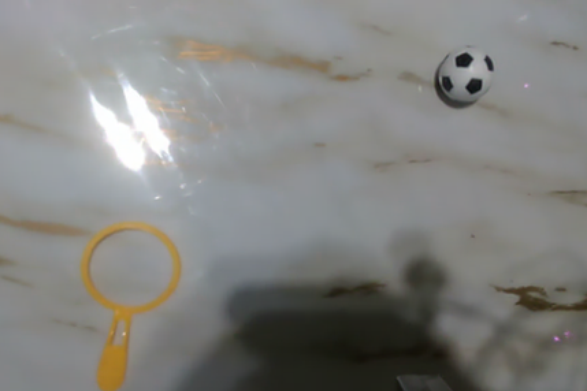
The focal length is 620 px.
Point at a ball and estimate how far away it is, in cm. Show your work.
Location: (464, 75)
Edges: (446, 57), (483, 95)
Size in pixels = sqrt((483 - 446)**2 + (95 - 57)**2) = 53 px
True size ~ 3.5 cm
Distance from the camera = focal length * true size / size in pixels = 620 * 3.5 / 53 = 40.9 cm
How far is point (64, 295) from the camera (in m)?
0.391
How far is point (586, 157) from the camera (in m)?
0.452
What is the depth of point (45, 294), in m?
0.389
